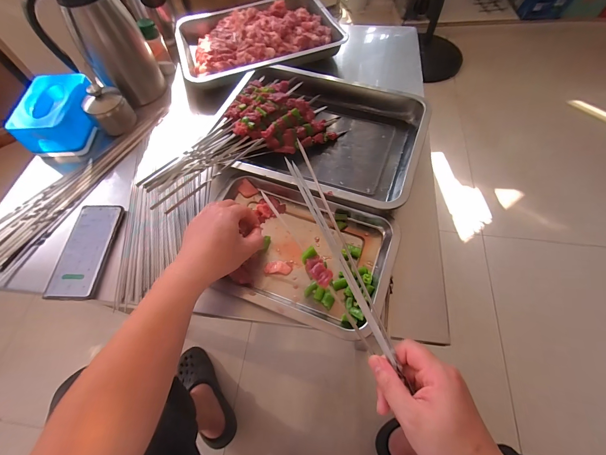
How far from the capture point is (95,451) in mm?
275

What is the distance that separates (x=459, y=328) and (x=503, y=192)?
0.612 m

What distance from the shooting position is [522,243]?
3.525ft

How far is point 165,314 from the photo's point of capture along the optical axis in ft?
1.060

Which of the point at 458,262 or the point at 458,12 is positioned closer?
the point at 458,262

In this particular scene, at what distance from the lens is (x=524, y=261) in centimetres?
105.4

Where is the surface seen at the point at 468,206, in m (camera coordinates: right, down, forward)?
(0.686, -0.089, 1.172)

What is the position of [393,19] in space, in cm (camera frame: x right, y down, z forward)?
(60.8, -139.8, 190.7)

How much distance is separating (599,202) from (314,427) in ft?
5.432

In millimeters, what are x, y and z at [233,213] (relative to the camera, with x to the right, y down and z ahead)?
(-94, -20, 386)

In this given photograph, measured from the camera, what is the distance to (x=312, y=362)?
886 millimetres

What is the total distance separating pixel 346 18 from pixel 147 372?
227.9 centimetres

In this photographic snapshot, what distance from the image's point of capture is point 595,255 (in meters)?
1.023

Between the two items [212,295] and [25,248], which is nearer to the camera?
[212,295]

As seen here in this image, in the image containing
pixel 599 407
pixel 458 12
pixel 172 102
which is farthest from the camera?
pixel 458 12

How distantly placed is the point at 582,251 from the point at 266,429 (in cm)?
124.0

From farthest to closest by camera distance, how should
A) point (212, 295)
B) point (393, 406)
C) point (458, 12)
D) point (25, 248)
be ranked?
point (458, 12) → point (25, 248) → point (212, 295) → point (393, 406)

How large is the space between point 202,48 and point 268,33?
16.5cm

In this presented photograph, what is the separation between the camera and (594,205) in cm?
137.2

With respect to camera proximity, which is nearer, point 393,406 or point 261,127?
point 393,406

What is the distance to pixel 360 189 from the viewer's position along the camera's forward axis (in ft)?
1.671

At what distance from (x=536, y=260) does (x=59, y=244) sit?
1407 millimetres

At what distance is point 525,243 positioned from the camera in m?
1.070
